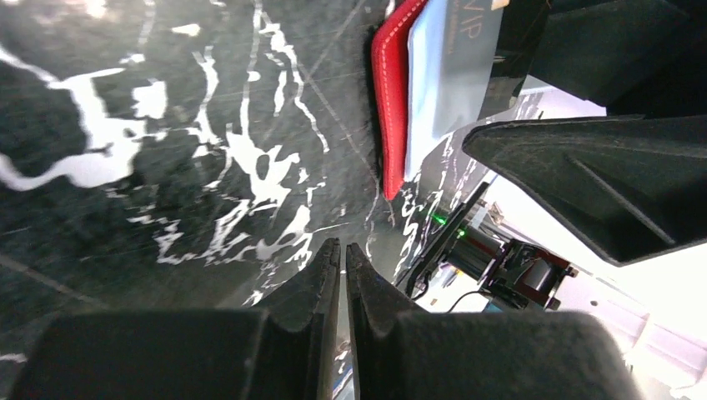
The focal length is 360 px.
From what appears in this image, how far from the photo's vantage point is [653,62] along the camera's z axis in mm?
165

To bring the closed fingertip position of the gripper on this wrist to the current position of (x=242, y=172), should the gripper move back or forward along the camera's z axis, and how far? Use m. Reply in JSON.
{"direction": "back", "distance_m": 0.047}

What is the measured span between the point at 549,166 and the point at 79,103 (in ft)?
0.475

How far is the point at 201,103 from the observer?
3.15 inches

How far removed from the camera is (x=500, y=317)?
34 mm

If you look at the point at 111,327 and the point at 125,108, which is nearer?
the point at 111,327

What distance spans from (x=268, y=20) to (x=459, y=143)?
9.14 inches

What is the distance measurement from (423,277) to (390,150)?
33.9 cm

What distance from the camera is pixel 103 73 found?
0.061m

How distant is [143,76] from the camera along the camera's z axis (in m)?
0.067

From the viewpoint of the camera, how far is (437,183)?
297 millimetres

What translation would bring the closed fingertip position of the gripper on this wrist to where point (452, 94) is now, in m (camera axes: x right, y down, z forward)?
(0.053, -0.070, 0.024)

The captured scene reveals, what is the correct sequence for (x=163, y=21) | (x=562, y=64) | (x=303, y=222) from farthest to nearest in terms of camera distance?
(x=562, y=64), (x=303, y=222), (x=163, y=21)

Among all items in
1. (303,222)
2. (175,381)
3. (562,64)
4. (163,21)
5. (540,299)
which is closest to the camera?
(175,381)

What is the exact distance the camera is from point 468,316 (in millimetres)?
34

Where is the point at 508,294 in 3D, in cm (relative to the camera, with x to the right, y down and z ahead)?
(19.6, 11.1, 43.5)

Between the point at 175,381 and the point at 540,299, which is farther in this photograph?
the point at 540,299

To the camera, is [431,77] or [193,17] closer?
[193,17]

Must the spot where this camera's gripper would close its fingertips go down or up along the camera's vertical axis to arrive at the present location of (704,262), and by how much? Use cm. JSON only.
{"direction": "down", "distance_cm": 8.5}

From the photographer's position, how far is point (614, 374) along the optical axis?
1.20 inches

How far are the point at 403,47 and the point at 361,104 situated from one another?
0.081 feet

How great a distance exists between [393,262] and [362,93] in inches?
8.43

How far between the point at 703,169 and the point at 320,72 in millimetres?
128

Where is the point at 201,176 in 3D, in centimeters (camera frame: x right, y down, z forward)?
(-3.7, -0.7, 9.1)

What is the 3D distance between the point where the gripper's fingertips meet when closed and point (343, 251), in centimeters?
5.3

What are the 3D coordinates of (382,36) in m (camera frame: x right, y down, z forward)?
(0.012, -0.055, 0.118)

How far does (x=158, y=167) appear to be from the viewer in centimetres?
8.0
